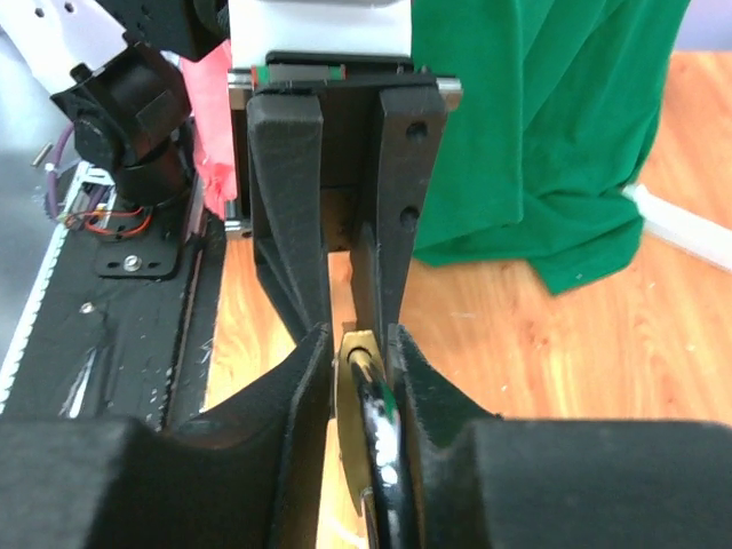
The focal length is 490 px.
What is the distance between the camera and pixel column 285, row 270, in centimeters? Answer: 18.8 centimeters
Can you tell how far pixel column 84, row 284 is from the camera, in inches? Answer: 16.9 inches
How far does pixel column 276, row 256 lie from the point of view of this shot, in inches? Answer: 7.7 inches
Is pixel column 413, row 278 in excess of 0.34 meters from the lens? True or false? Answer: true
